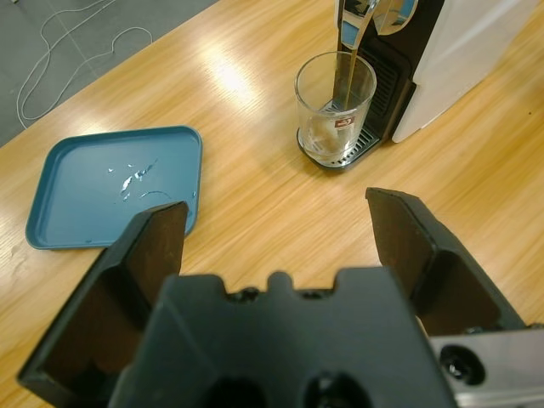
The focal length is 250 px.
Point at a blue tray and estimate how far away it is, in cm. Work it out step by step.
Location: (100, 178)
Endpoints: (35, 195), (199, 181)
Size in the image = √((199 - 35)² + (195 - 181)²) = 165 px
Real size ≈ 23.6 cm
Depth = focal length · real size / size in the image = 250 · 23.6 / 165 = 35.8 cm
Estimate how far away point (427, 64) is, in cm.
19.5
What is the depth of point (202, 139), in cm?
35.8
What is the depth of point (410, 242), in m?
0.088
